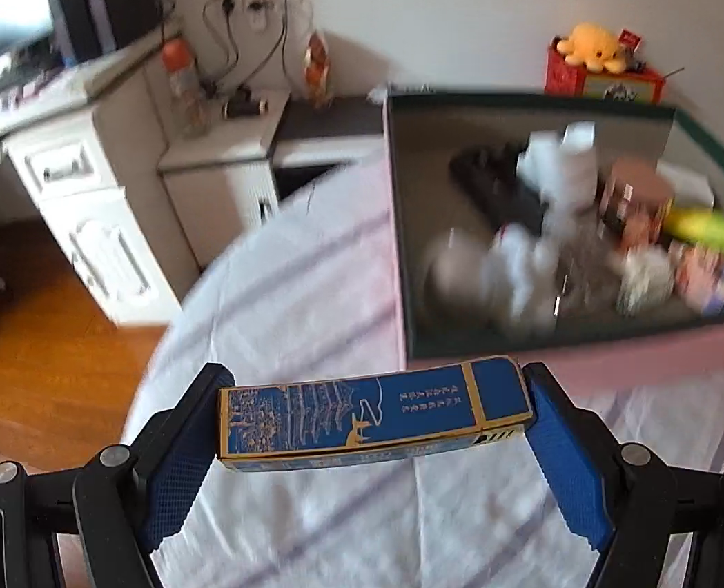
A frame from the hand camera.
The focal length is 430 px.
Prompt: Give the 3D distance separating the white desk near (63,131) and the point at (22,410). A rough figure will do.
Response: Approx. 86 cm

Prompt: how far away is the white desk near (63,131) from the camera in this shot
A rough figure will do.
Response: Approx. 67 cm

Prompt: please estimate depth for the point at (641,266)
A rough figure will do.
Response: Approx. 20 cm

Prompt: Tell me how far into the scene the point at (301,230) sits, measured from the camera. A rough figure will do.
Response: Approx. 28 cm

